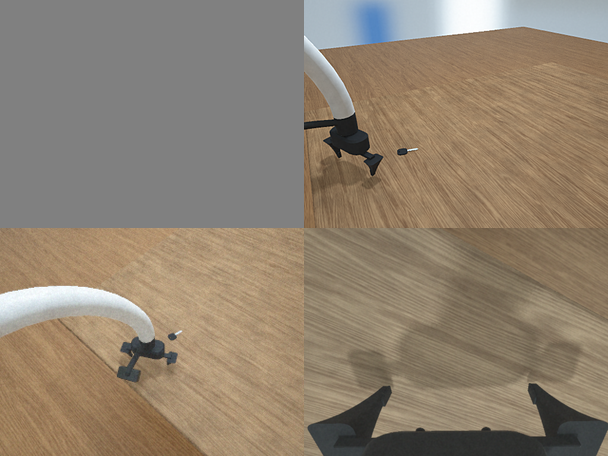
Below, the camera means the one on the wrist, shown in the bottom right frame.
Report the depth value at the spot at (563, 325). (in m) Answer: 0.135 m.
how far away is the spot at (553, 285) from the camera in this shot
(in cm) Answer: 75.1 cm.
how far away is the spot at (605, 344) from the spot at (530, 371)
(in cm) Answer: 5.7 cm.
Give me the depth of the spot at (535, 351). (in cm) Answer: 14.6 cm.
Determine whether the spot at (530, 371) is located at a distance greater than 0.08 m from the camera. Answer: Yes.
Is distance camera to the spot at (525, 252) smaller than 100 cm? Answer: Yes.
